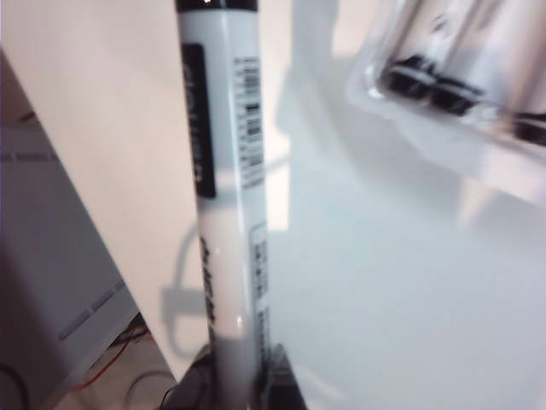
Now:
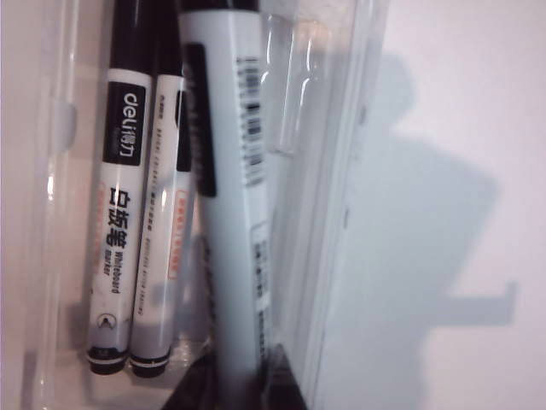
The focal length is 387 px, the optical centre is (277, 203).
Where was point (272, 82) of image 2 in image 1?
out of view
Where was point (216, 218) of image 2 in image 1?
moved
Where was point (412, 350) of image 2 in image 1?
out of view
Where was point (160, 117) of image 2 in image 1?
out of view
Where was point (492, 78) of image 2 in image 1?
out of view
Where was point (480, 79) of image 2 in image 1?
out of view
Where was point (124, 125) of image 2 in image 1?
out of view
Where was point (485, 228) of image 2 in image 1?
out of view
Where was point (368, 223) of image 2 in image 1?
out of view
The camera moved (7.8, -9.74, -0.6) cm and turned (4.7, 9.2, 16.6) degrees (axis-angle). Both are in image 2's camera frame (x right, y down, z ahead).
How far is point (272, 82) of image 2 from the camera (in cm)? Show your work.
In image 1: out of view, so can't triangulate
Depth by eye ≈ 14.9 cm
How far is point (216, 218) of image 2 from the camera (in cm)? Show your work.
In image 1: it moved, so can't triangulate
Depth by eye ≈ 7.0 cm
